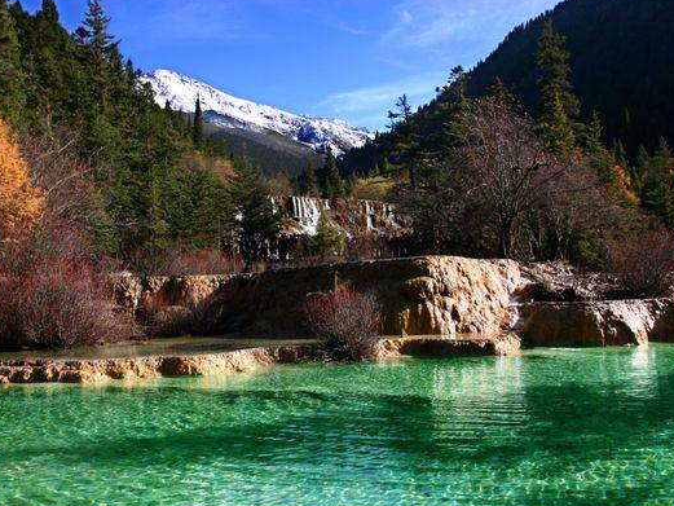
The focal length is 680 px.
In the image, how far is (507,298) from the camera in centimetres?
2041

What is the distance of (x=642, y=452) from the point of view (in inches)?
265

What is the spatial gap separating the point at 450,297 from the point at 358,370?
232 inches

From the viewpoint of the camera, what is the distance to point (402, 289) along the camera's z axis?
18.4 meters

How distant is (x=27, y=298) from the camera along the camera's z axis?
1641 cm

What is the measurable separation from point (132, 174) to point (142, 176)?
114 centimetres

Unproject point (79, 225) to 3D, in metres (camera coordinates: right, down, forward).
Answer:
(-10.54, -1.11, 27.30)

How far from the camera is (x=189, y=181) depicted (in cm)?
4286

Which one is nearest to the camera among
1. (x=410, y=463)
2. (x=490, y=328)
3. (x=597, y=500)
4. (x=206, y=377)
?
(x=597, y=500)

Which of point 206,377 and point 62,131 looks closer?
point 206,377

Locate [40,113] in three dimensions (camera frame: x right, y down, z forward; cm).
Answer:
(-1600, -755, 3604)

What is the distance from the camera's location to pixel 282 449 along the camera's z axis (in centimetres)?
721

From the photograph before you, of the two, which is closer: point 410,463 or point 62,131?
point 410,463

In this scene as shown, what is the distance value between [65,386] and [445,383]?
6.70m

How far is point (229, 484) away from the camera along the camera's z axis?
19.5 feet

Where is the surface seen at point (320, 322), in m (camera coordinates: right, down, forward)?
(-0.40, 1.66, 16.05)

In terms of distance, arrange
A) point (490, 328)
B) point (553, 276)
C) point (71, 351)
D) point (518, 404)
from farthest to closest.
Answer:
point (553, 276)
point (490, 328)
point (71, 351)
point (518, 404)

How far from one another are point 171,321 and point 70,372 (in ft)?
28.8

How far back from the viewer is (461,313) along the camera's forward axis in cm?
1866

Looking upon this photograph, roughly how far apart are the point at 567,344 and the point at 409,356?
4585 mm

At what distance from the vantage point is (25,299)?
1652 cm

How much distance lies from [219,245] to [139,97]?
21.0 meters
